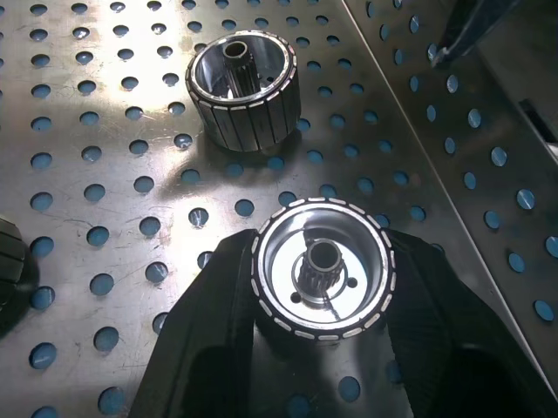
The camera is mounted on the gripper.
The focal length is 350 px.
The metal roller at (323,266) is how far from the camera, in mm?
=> 92
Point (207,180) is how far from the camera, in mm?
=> 116
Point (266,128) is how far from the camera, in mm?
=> 113
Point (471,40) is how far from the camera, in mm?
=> 75
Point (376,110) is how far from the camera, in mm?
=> 135
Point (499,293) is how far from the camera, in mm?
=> 108
